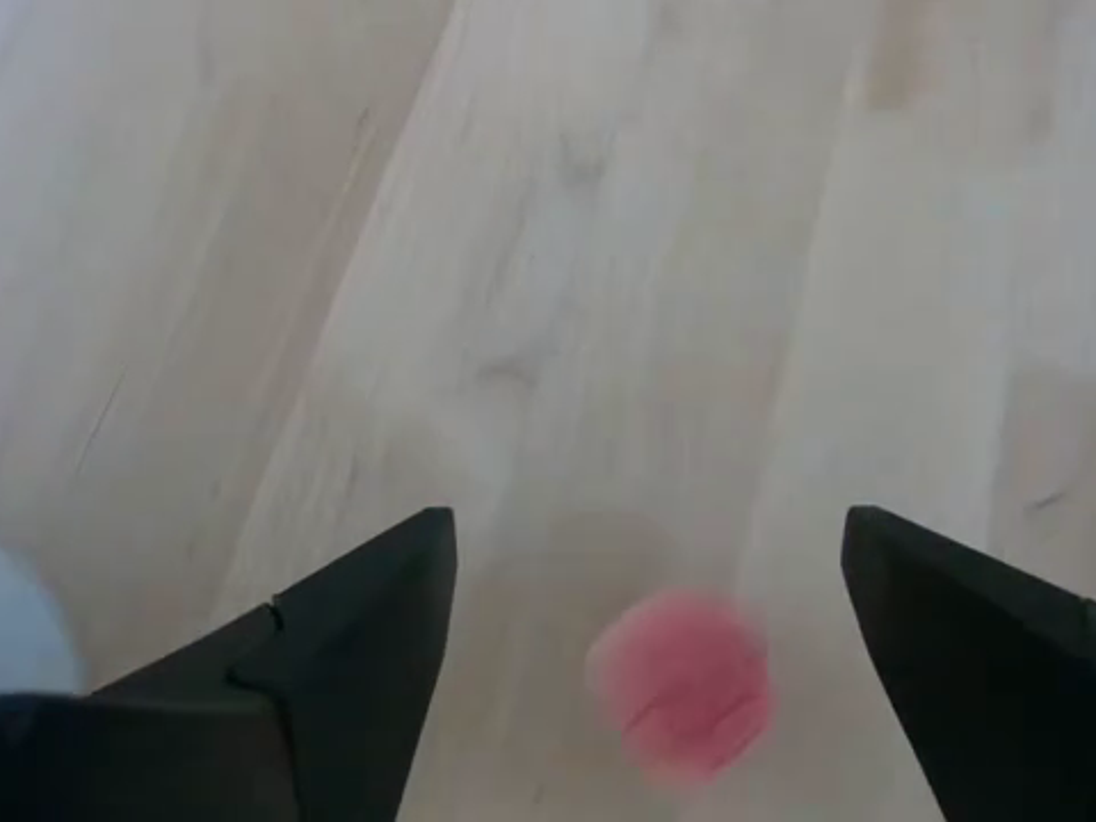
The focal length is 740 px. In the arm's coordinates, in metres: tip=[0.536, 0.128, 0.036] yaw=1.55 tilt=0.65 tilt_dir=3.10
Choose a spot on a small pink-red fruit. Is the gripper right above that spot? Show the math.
Small pink-red fruit: at (681, 683)
Spot straight below the gripper: (641, 569)
Offset right in the image ≈ 0.004 m
Offset up in the image ≈ -0.020 m
Image right, in the arm's axes = (cos(yaw), sin(yaw)) = (cos(1.55), sin(1.55)) = (0.021, 1.000)
Image up, in the arm's axes = (-sin(yaw), cos(yaw)) = (-1.000, 0.021)
Move = offset right × image right + offset up × image up = 0.004 × (0.021, 1.000) + (-0.020) × (-1.000, 0.021) = (0.020, 0.004) m
New position = tip + move = (0.536, 0.128) + (0.020, 0.004) = (0.556, 0.132) m
Distance to move = √(0.020² + 0.004²) = 0.02040 m
Lined up (within 0.02 m)? 0.02040 ≥ 0.02, so no
